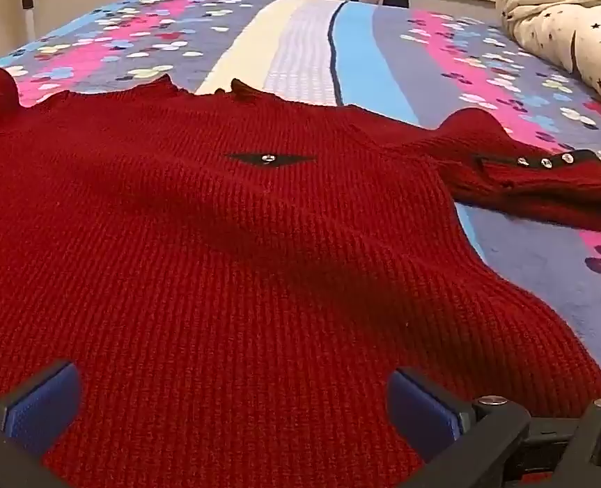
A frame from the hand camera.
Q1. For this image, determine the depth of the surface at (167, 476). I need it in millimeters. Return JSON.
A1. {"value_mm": 217}

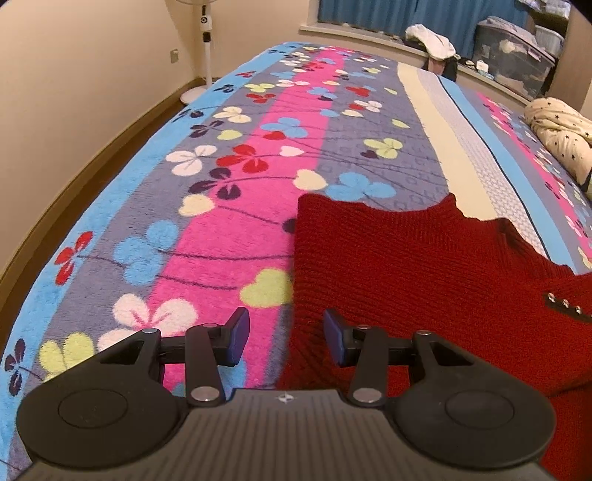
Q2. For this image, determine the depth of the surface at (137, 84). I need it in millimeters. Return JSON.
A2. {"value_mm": 1168}

